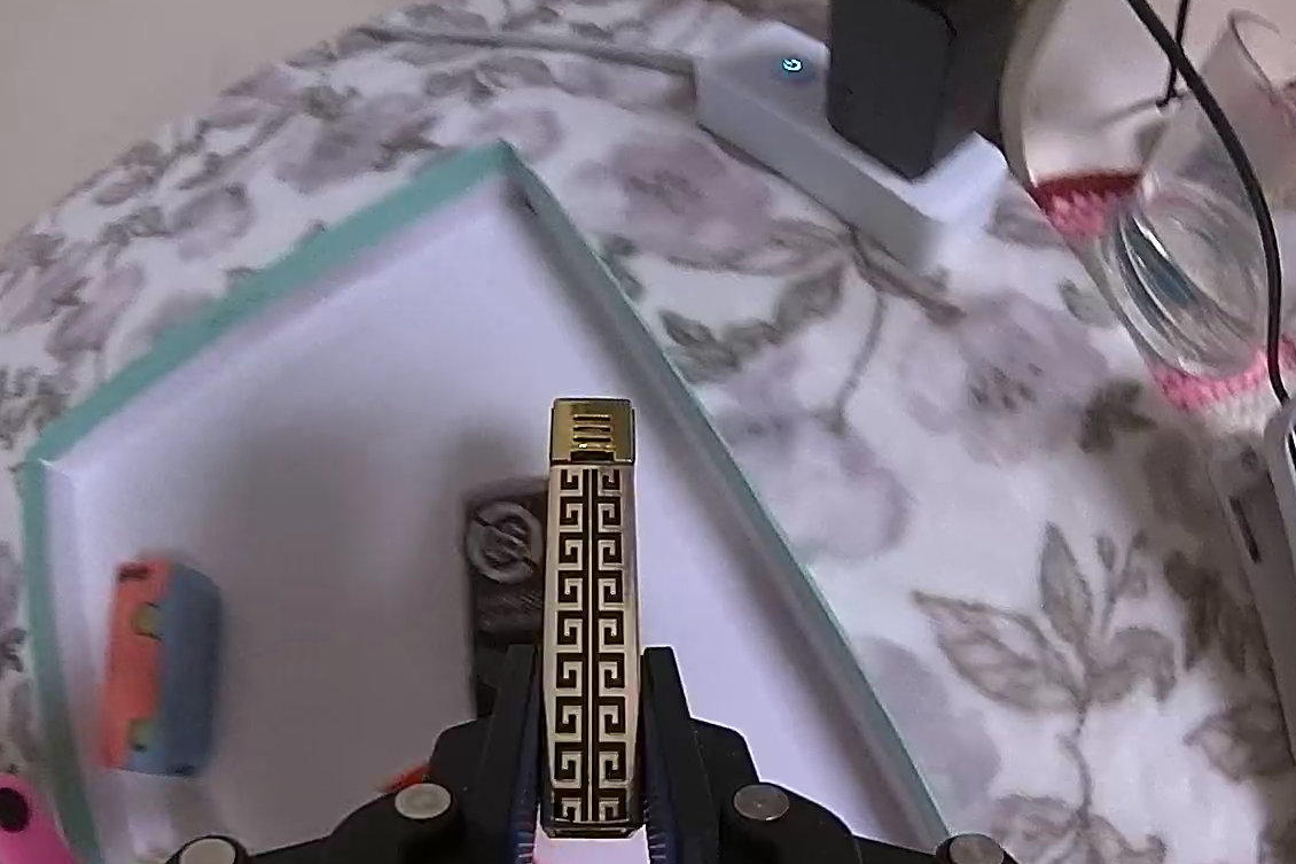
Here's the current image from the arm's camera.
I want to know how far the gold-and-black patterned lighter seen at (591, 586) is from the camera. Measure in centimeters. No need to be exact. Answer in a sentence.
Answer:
The camera sees the gold-and-black patterned lighter seen at (591, 586) at a depth of 12 cm.
